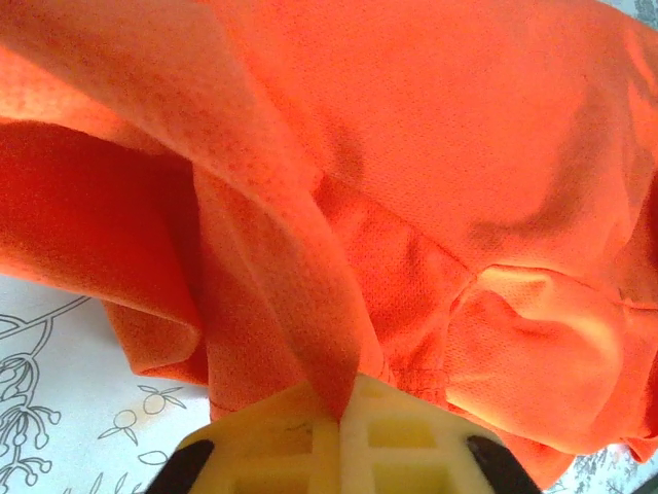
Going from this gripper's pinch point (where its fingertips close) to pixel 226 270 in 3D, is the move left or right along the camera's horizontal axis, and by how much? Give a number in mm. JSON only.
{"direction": "left", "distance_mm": 30}

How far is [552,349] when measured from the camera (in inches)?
6.35

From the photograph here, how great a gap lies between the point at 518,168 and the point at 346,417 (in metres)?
0.136

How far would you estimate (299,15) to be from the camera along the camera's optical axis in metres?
0.129

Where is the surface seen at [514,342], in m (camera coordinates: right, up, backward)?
(0.071, -0.037, -0.155)

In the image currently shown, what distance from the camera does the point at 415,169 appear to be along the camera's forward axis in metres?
0.140

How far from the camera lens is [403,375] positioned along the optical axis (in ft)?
0.425

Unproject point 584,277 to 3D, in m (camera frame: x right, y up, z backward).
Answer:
(0.102, -0.012, -0.161)

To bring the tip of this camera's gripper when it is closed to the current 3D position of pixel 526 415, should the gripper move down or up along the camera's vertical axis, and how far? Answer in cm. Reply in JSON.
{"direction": "down", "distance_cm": 3.0}

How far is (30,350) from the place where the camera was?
4.38 inches

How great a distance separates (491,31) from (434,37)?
3.8 cm

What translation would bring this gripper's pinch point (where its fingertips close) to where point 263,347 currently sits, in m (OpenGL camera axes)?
(-0.020, 0.009, -0.009)

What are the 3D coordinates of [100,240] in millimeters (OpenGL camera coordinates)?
(-56, 2, -95)

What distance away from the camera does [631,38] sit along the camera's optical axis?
28.6 cm

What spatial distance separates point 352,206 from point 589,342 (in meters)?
0.120

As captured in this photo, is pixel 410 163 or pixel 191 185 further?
pixel 410 163

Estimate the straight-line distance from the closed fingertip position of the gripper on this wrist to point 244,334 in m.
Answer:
0.030

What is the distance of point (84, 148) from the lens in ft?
0.327

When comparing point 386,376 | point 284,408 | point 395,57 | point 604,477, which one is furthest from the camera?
point 604,477

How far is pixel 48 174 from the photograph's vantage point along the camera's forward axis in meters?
0.092

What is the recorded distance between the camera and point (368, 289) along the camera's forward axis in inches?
5.13

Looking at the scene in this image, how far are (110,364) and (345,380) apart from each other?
3.27 inches

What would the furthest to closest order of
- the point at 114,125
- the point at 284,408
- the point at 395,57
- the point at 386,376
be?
the point at 395,57 → the point at 386,376 → the point at 114,125 → the point at 284,408

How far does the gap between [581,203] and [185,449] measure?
0.581ft

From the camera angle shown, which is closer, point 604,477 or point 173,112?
point 173,112

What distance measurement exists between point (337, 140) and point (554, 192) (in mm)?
100

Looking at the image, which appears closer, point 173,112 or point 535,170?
point 173,112
